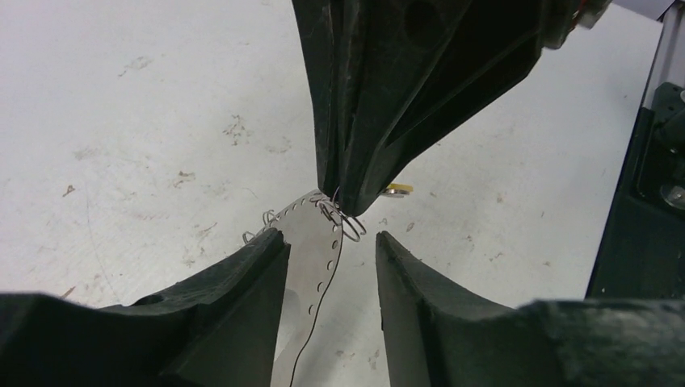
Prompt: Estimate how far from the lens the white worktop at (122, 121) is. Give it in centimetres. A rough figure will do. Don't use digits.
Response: Thirty-four centimetres

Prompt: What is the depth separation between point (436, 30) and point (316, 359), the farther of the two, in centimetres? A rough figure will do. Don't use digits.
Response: Nineteen centimetres

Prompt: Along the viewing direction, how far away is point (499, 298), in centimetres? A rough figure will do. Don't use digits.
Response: Twenty-nine centimetres

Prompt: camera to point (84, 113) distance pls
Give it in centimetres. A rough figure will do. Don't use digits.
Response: Thirty-four centimetres

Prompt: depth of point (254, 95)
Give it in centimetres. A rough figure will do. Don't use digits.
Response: Thirty-seven centimetres

